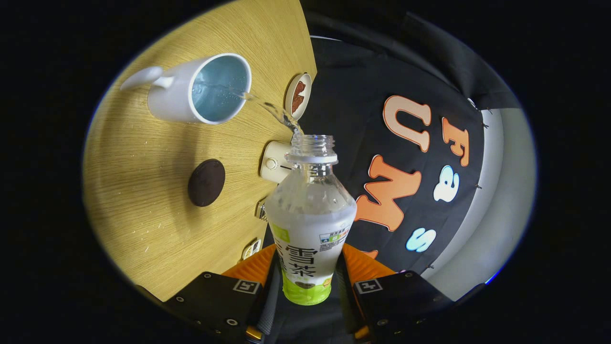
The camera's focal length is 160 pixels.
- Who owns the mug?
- I can't tell from the photo who owns the mug.
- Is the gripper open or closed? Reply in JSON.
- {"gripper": "closed", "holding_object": true}
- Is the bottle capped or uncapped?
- The bottle is uncapped.
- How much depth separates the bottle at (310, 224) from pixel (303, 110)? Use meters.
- Just about 0.531 m.
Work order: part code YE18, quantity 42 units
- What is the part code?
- YE18
